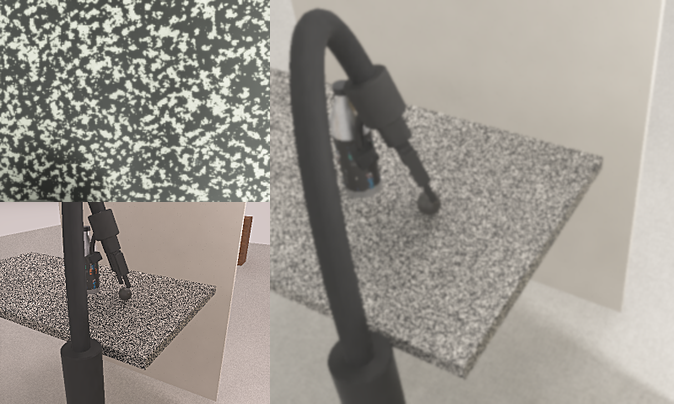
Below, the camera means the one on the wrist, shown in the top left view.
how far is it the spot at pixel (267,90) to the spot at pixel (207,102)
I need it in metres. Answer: I get 0.014 m.
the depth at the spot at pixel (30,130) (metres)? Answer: Looks like 0.134 m.
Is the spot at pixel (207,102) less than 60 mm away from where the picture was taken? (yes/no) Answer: no
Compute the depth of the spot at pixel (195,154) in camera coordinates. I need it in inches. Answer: That's 5.3 in.
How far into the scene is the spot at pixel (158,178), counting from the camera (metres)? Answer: The camera is 0.137 m from the spot at pixel (158,178).
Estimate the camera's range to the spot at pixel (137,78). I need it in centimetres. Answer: The spot at pixel (137,78) sits about 12.9 cm away.
